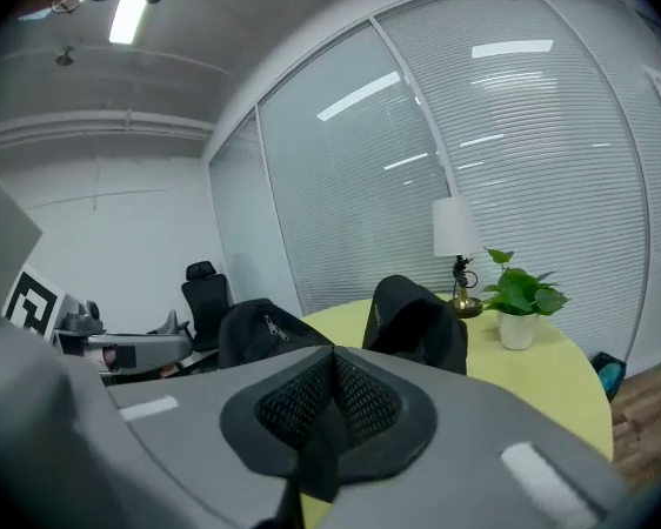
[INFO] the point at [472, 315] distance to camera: 0.478 m
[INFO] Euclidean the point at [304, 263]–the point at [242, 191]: 0.962 m
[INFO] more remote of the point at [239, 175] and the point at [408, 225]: The point at [239, 175]
